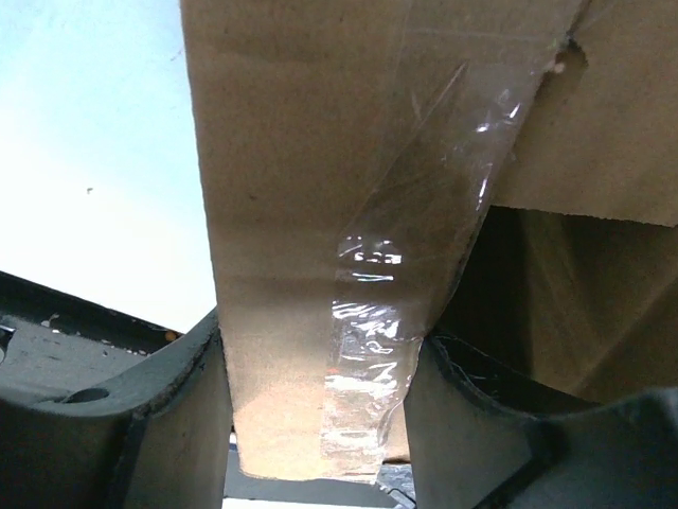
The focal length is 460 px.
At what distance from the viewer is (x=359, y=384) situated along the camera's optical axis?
0.080m

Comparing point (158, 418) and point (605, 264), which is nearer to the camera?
point (158, 418)

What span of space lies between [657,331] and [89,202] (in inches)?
7.98

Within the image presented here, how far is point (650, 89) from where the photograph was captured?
3.14 inches

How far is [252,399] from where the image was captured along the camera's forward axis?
0.233ft

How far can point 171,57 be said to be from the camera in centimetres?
16.9

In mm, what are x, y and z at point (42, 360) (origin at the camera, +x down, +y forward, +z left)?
(53, 225, 150)

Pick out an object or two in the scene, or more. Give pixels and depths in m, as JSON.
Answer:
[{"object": "cardboard panel", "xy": [301, 159], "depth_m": 0.077}]

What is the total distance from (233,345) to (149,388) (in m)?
0.034

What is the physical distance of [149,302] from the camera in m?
0.232

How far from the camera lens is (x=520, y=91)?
0.071 metres

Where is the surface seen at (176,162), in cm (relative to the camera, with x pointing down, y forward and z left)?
(-3.9, 19.3, 7.0)

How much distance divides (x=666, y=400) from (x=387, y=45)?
0.055 metres

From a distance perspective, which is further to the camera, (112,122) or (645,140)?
(112,122)

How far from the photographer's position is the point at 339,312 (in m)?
0.103

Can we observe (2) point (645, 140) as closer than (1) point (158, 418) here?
No

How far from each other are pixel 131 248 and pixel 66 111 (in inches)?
2.64

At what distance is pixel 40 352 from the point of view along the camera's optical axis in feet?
0.730
